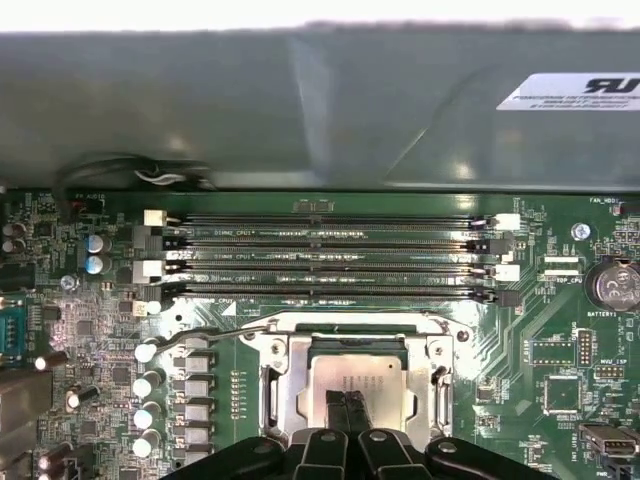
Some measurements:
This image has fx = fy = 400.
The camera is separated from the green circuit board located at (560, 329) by 17.4 cm.
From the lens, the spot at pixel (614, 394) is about 17.4 cm away.
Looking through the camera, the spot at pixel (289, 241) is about 17.5 cm away.
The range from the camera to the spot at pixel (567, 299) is 17.4 cm.
